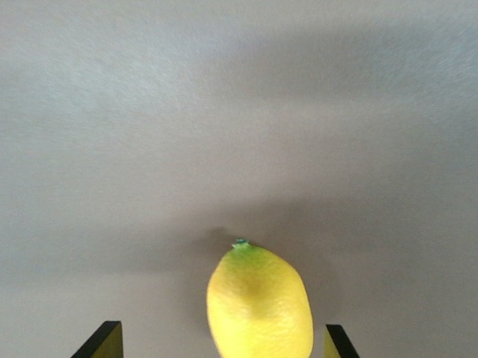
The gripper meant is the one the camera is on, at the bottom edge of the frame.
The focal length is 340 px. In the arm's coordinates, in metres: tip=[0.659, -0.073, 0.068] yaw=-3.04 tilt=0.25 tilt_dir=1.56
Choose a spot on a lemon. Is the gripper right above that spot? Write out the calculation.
Lemon: pixel (258, 311)
Spot straight below the gripper: (226, 318)
Error right in the image ≈ 0.017 m
Error up in the image ≈ 0.005 m
Image right, in the arm's axes = (cos(yaw), sin(yaw)) = (cos(-3.04), sin(-3.04)) = (-0.995, -0.101)
Image up, in the arm's axes = (-sin(yaw), cos(yaw)) = (0.101, -0.995)
Move = error right × image right + error up × image up = 0.017 × (-0.995, -0.101) + 0.005 × (0.101, -0.995) = (-0.016, -0.007) m
Goal = tip + move = (0.659, -0.073) + (-0.016, -0.007) = (0.643, -0.080) m
Distance to move = √((-0.016)² + (-0.007)²) = 0.017 m
Lined up (within 0.02 m)? 0.017 < 0.02, so yes
